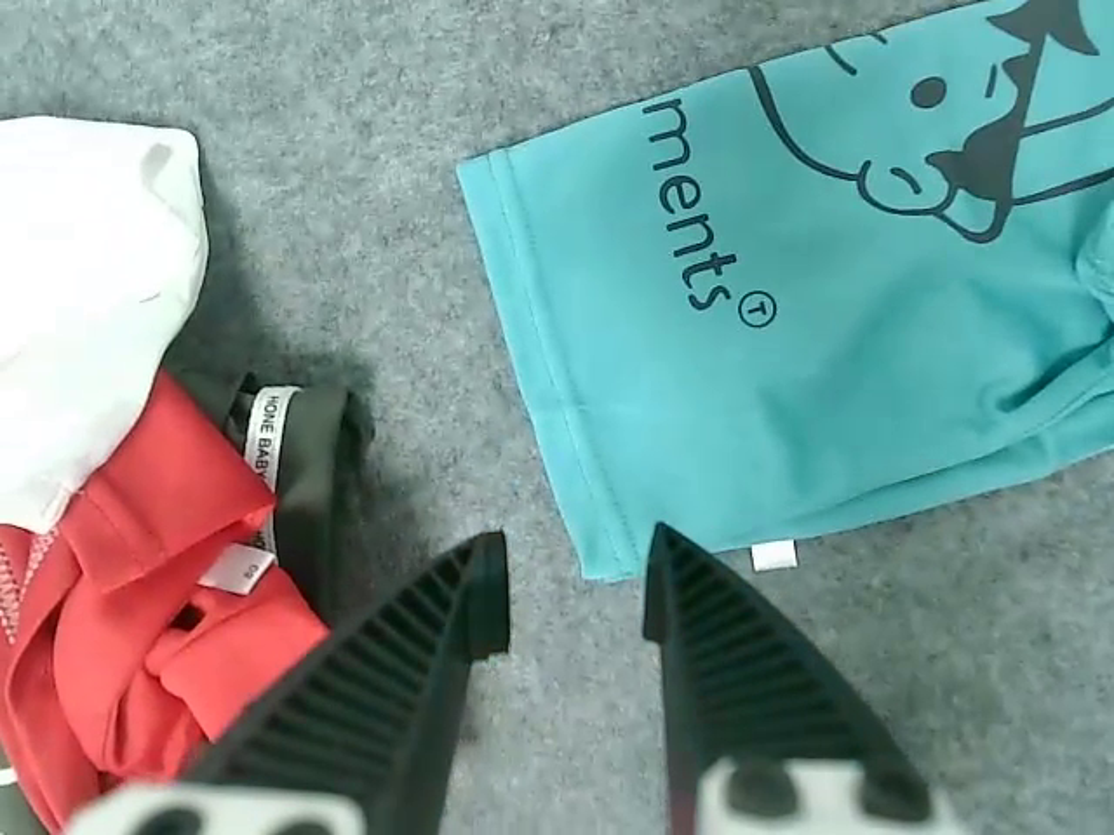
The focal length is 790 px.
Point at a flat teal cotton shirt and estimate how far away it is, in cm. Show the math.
Pixel: (871, 399)
Edges: (776, 58), (908, 514)
Apparent size = √((908 - 776)² + (514 - 58)²) = 475 px
True size ≈ 14.1 cm
Depth = focal length · true size / apparent size = 790 · 14.1 / 475 = 23.5 cm
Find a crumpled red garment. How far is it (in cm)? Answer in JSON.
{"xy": [140, 611], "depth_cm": 18.5}
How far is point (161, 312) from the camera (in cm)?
21.5
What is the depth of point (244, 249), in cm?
23.7
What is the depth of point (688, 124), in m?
0.228
